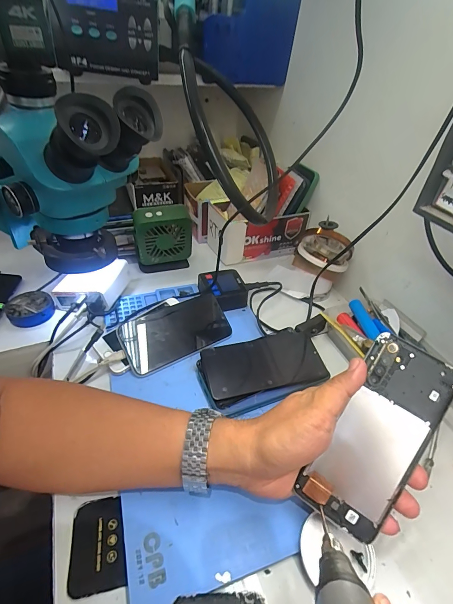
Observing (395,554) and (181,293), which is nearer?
(395,554)

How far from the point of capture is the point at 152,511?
0.289 m

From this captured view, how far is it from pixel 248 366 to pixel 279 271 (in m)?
0.201

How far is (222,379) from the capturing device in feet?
1.268

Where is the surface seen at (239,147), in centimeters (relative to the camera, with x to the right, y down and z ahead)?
(2.8, -34.4, 70.5)

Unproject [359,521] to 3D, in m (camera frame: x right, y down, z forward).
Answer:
(0.107, 0.176, 0.254)

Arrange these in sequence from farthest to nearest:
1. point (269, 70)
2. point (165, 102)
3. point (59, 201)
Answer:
point (269, 70), point (165, 102), point (59, 201)

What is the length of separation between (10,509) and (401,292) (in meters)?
1.193

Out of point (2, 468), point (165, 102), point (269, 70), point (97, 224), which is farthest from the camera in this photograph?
point (269, 70)

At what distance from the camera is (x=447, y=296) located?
1.338ft

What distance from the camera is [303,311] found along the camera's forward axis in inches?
20.76

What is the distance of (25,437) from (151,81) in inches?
20.18

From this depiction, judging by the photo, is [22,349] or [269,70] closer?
[22,349]

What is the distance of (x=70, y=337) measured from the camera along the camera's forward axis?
0.433 meters

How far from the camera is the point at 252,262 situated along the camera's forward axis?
62.8 centimetres

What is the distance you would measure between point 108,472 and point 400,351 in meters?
0.271

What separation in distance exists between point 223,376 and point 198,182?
453 millimetres

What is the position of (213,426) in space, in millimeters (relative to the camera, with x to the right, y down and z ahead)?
(-11, 105, 268)

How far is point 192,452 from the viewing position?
260 mm

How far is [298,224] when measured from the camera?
0.618 metres

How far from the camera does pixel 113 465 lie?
270 mm

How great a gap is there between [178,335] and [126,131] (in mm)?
241

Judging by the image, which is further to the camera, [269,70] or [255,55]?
[269,70]
